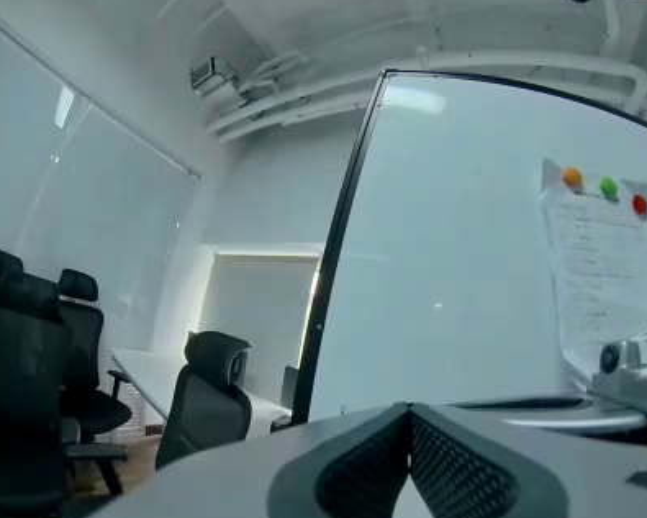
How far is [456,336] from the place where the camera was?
214mm

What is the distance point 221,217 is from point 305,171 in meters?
0.868

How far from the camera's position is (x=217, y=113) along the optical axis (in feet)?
7.611

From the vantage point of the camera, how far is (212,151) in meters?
2.345

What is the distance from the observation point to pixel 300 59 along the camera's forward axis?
169.8 centimetres

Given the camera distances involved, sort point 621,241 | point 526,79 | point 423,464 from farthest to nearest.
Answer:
point 526,79, point 621,241, point 423,464

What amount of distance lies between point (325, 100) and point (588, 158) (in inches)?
72.33

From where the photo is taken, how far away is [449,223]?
25.4 cm

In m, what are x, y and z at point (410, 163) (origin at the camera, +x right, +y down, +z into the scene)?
(0.107, -0.128, 0.301)

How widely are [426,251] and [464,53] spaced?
1494mm

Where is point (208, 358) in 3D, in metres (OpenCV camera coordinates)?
(-0.398, 0.319, 0.811)

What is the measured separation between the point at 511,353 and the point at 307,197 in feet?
5.724

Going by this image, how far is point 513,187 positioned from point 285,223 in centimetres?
168.1

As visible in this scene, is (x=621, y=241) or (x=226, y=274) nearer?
(x=621, y=241)

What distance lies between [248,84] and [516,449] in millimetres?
2619

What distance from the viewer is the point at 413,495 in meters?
0.178

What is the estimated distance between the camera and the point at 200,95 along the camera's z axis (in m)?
2.199

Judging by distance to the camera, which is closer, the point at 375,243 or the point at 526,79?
the point at 375,243

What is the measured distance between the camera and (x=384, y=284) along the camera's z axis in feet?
0.858

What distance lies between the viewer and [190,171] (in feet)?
7.288

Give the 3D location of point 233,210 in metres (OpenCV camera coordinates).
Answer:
(-0.780, -0.412, 2.197)

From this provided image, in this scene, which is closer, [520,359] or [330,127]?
[520,359]

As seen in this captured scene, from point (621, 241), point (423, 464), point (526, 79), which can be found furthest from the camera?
point (526, 79)
